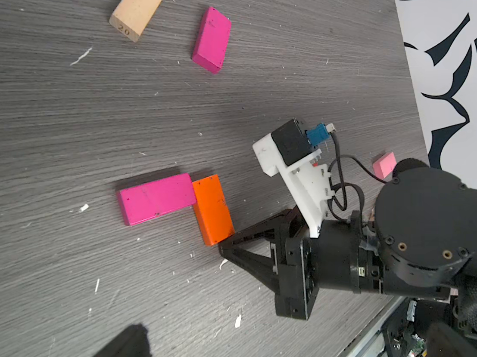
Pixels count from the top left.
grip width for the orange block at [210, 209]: 3.1cm
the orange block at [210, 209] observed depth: 27.8cm
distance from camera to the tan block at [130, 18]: 25.1cm
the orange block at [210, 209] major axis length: 5.9cm
